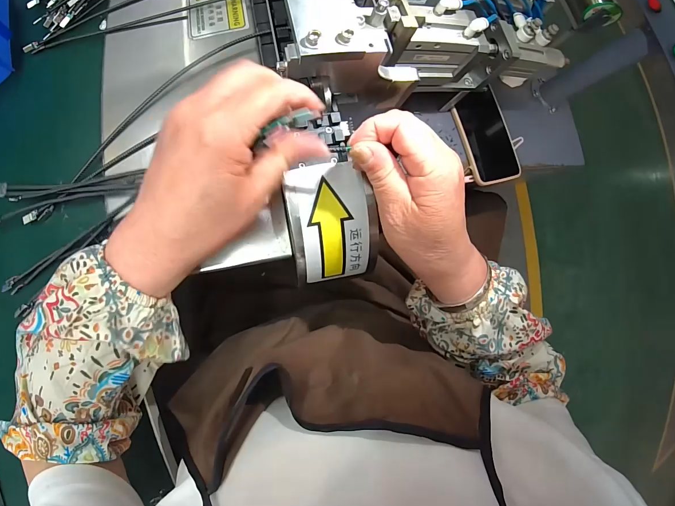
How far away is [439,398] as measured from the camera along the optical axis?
0.697 feet

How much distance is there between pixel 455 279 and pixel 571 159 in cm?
42.8

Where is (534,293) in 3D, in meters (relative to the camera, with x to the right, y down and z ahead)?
(0.812, 0.158, 1.272)

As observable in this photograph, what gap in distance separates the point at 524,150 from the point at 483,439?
425 millimetres

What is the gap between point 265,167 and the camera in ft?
0.58

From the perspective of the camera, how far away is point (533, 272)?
1260mm

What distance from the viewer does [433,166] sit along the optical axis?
19.4 cm

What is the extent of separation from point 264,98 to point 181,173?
53 mm

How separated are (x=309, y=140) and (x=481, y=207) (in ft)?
1.57

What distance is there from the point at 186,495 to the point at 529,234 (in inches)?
55.45

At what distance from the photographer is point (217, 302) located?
51.9cm

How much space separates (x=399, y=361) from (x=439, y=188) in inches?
5.32

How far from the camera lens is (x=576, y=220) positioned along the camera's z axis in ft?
4.12

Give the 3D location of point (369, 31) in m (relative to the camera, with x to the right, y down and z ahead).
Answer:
(0.029, -0.167, 0.228)

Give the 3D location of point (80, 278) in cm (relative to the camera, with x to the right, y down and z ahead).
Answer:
(-13.8, 1.3, 15.3)

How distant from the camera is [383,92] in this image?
0.27 m

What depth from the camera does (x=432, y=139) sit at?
195mm

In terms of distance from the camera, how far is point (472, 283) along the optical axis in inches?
9.34
